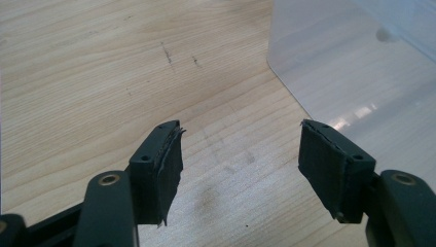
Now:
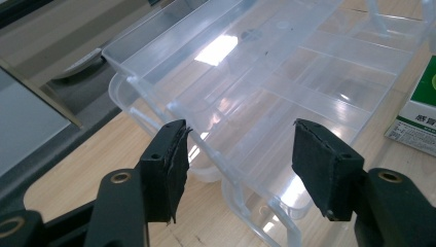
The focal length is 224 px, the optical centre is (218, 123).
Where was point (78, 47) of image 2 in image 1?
out of view
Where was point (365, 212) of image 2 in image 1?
on the gripper
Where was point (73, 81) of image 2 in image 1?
out of view
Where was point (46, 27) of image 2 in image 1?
out of view
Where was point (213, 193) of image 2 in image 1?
[234, 22]
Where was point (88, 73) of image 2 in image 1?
out of view
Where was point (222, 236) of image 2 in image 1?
[228, 66]
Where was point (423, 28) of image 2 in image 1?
out of view
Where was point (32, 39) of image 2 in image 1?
out of view
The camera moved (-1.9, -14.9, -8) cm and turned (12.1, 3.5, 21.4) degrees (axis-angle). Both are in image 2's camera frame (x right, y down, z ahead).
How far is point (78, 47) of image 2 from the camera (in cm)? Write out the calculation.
Same point in image 1: out of view, so can't triangulate
Depth by eye ~ 119.0 cm
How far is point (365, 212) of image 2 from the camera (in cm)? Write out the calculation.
Same point in image 1: it moves with the camera, so can't triangulate
Depth by eye ~ 6.5 cm
